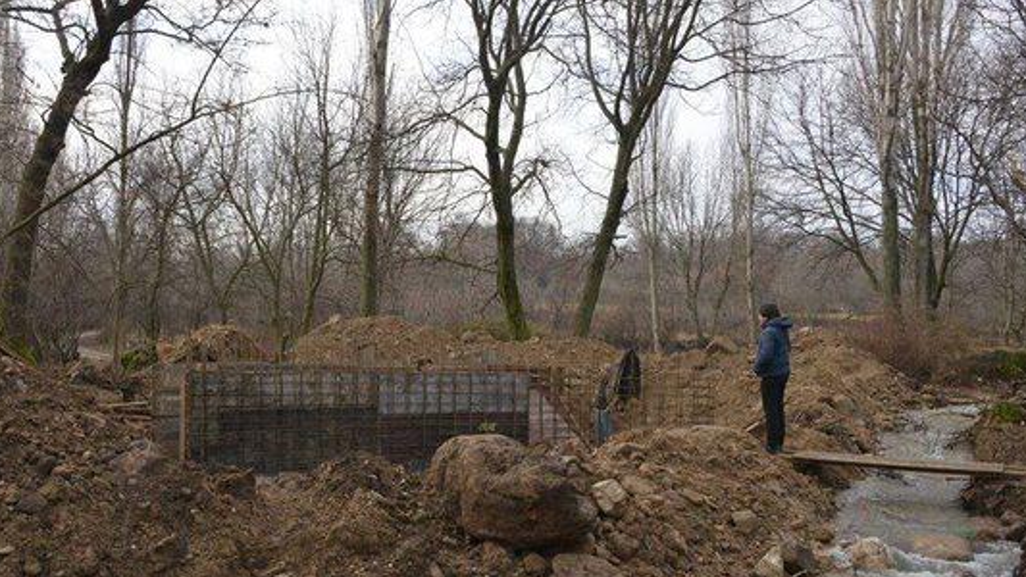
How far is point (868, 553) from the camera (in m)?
6.988
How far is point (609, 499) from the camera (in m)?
6.656
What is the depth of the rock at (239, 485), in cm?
649.6
